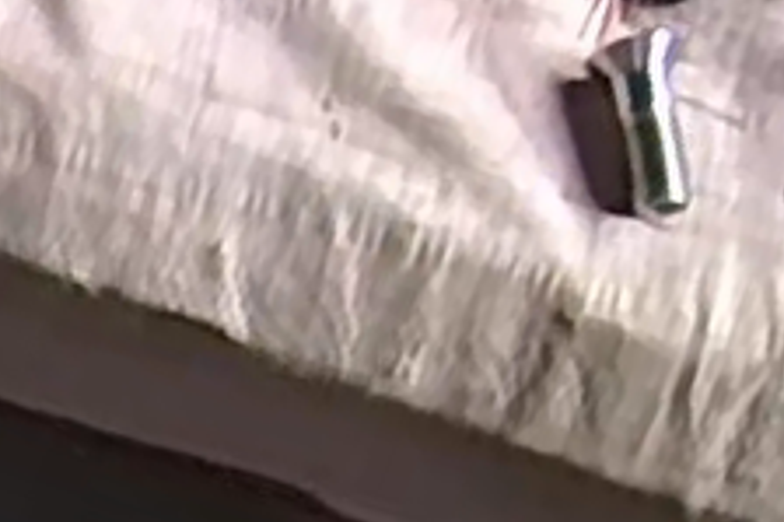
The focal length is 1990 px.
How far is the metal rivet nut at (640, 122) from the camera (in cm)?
40.1
